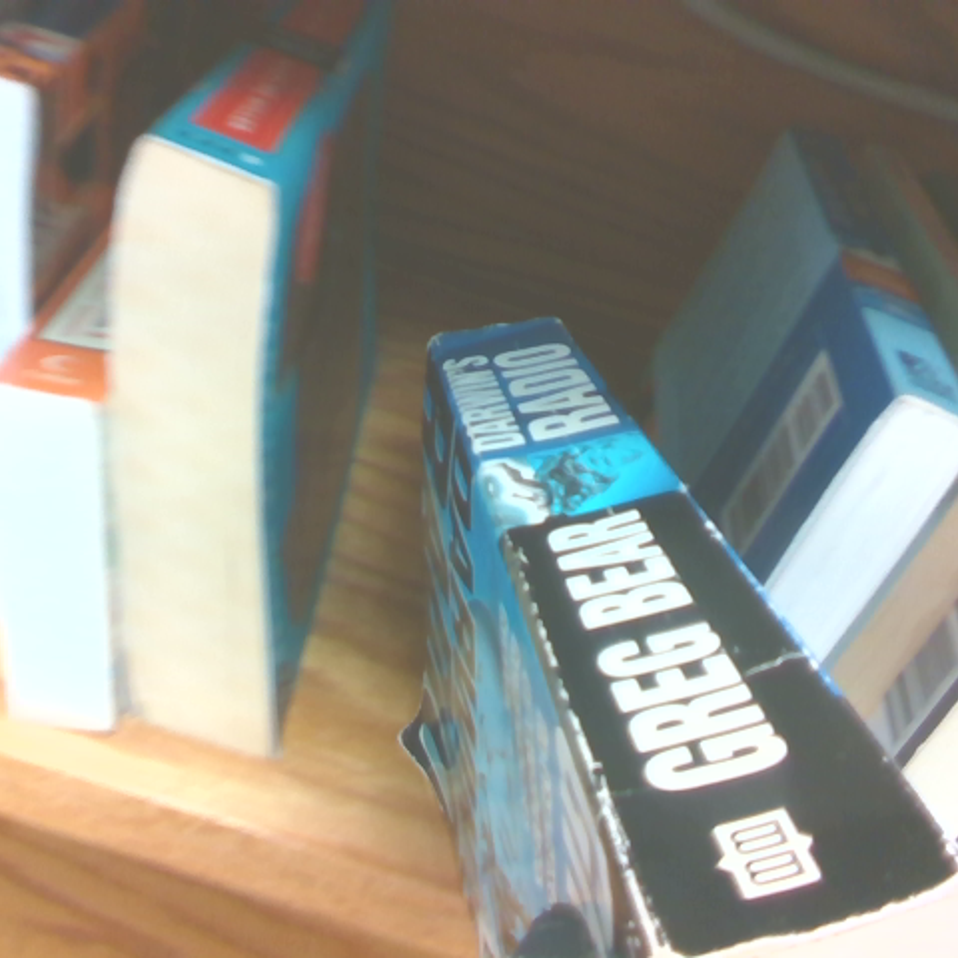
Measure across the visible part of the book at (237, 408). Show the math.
Physical size ≈ 15.8 cm
Endpoints: (224, 746), (253, 44)
Apparent size = √((253 − 224)² + (746 − 44)²) = 703 px
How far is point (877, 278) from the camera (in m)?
0.27
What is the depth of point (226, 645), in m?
0.27
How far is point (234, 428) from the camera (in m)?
0.24
